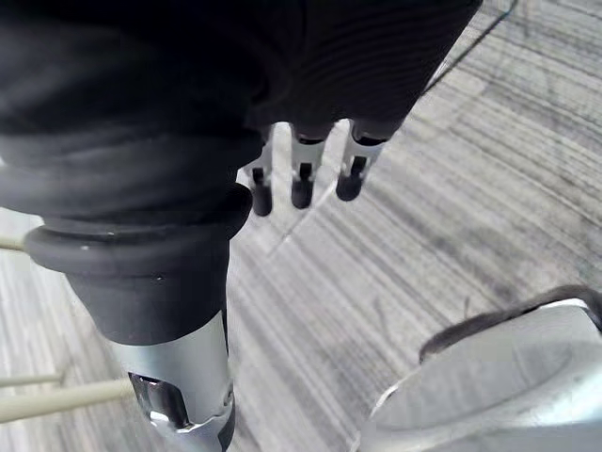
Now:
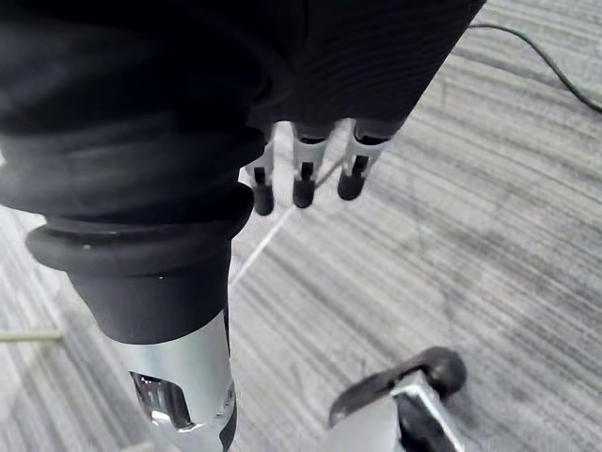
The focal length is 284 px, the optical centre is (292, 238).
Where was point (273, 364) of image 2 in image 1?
[352, 297]
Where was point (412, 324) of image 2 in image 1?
[539, 258]
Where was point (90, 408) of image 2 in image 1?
hidden
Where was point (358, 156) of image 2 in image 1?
on the gripper
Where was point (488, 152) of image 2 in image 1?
out of view
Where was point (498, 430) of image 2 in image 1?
out of view
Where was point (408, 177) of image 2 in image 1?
[545, 77]
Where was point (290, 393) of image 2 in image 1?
[371, 327]
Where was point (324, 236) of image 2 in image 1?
[423, 155]
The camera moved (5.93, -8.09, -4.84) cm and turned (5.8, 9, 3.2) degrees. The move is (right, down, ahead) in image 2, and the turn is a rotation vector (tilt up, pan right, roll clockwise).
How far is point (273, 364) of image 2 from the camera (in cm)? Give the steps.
In image 1: (352, 297)
Lens distortion: small
Corrected for the turn = (352, 297) rotated by (-5.8, -9, -3.2) degrees = (311, 324)
Disparity in y = 324 - 364 = -40 px
Pixels from centre = 324 - 238 = 86 px
Depth = (focal length · move down - pixels from centre · move ahead) / disparity = (284 · (-8.09) - 86 · (-4.84)) / (-40) = (-2297.56 - (-416.24)) / (-40) = -1881.32 / (-40) = 47.0 cm
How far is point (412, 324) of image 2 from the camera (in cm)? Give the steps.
In image 1: (539, 258)
Lens distortion: small
Corrected for the turn = (539, 258) rotated by (-5.8, -9, -3.2) degrees = (473, 272)
Disparity in x = 473 - 412 = 61 px
Pixels from centre = 473 - 292 = 181 px
Depth = (focal length · move right - pixels from centre · move ahead) / disparity = (284 · 5.93 - 181 · (-4.84)) / 61 = (1684.12 - (-876.04)) / 61 = 2560.16 / 61 = 42.0 cm
